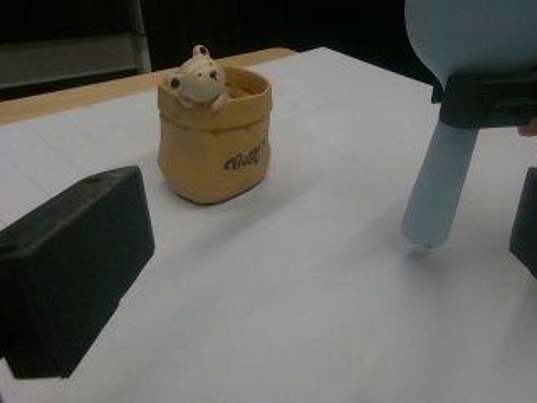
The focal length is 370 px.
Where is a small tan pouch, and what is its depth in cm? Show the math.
Position in the image: (213, 140)
Endpoints: (214, 59), (214, 202)
Apparent size = 202 − 59 = 143 px
Physical size ≈ 9.7 cm
Depth = focal length × physical size / apparent size = 370 × 9.7 / 143 = 25.1 cm
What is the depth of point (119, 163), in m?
0.295
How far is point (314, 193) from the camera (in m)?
0.295
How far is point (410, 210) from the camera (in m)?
0.218
